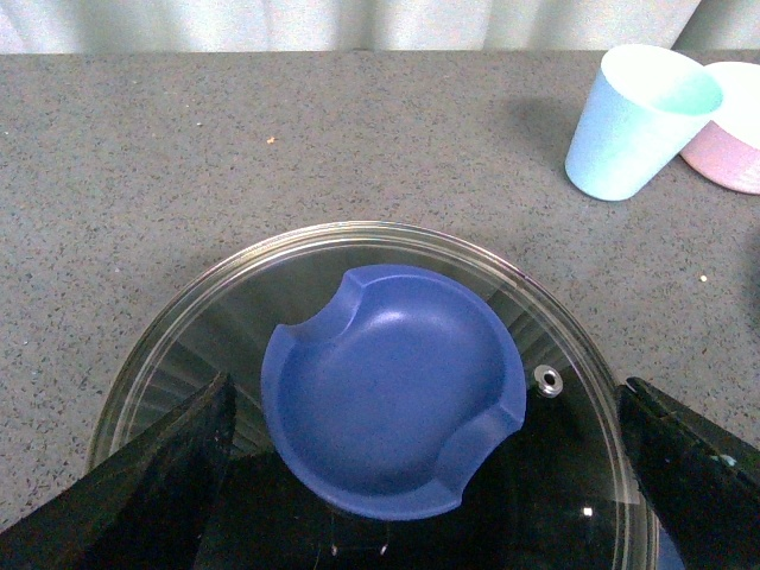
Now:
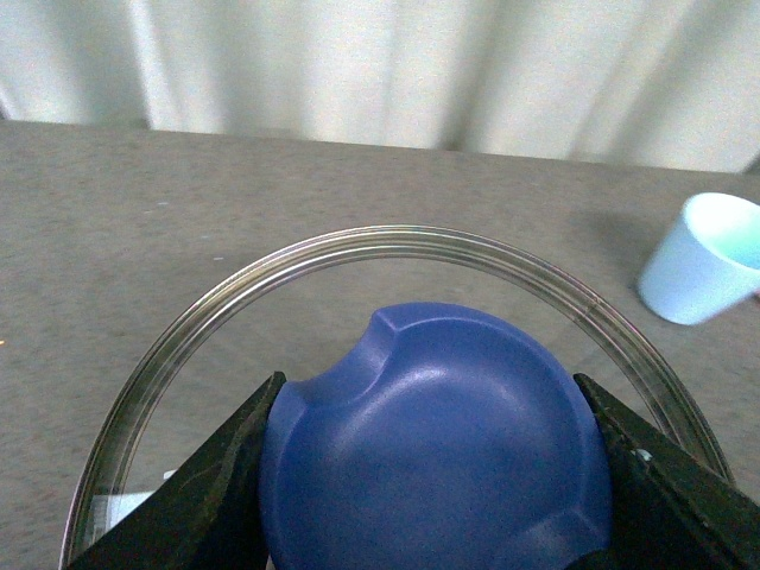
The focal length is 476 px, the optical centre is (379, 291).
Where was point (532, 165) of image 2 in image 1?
[444, 58]
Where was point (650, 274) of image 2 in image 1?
[575, 151]
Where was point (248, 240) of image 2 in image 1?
[117, 163]
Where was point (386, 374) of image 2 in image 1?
moved
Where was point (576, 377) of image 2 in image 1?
on the gripper
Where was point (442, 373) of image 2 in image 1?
moved
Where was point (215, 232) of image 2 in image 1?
[76, 158]
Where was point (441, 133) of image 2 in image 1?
[337, 29]
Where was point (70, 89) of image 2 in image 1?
out of view
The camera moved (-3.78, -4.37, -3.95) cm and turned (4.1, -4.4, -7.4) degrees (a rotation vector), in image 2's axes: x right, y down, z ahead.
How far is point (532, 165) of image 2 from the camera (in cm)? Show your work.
Same point in image 1: (444, 58)
Lens distortion: small
With the camera's turn undone = (444, 58) rotated by (-4.1, 4.4, 7.4) degrees = (506, 108)
Parallax in y = 108 − 165 = -57 px
Pixels from centre = 108 − 291 = -183 px
Depth = (focal length × move down − pixels from centre × move ahead) ÷ parallax = (476 × (-4.37) − (-183) × (-3.95)) ÷ (-57) = (-2080.12 − 722.85) ÷ (-57) = -2802.97 ÷ (-57) = 49.2 cm
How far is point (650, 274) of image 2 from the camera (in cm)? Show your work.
Same point in image 1: (575, 151)
Lens distortion: small
With the camera's turn undone = (575, 151) rotated by (-4.1, 4.4, 7.4) degrees = (630, 212)
Parallax in y = 212 − 274 = -62 px
Pixels from centre = 212 − 291 = -79 px
Depth = (focal length × move down − pixels from centre × move ahead) ÷ parallax = (476 × (-4.37) − (-79) × (-3.95)) ÷ (-62) = (-2080.12 − 312.05) ÷ (-62) = -2392.17 ÷ (-62) = 38.6 cm
